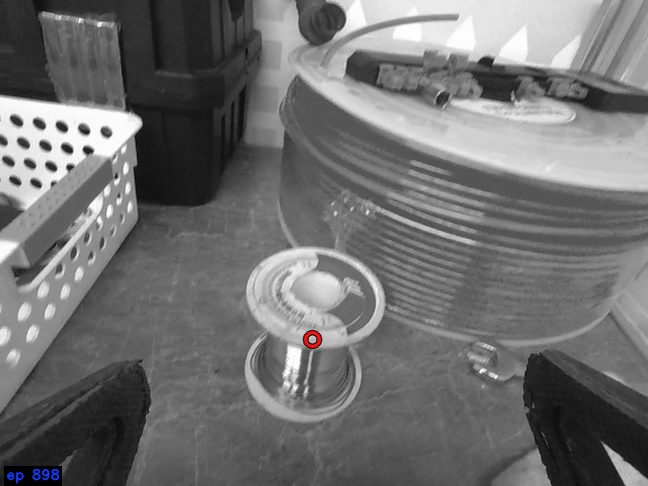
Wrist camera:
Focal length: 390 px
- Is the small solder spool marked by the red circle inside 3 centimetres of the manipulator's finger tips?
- No.
